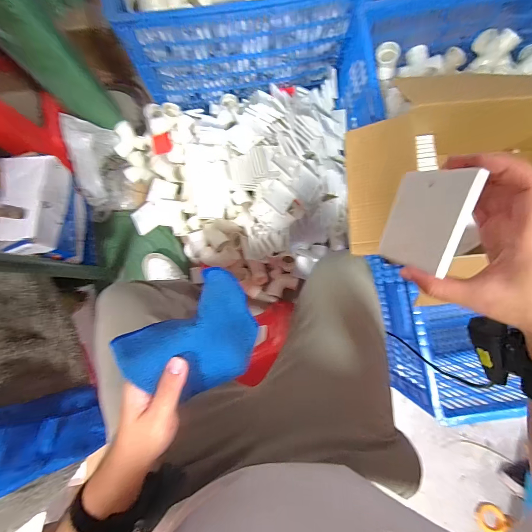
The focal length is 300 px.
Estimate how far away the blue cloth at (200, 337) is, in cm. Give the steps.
Endpoints: (127, 382), (244, 292)
Real size ≈ 16.5 cm
Size in pixels = sqrt((244 - 127)^2 + (382 - 292)^2) = 148 px
Depth = focal length * real size / size in pixels = 300 * 16.5 / 148 = 33.4 cm
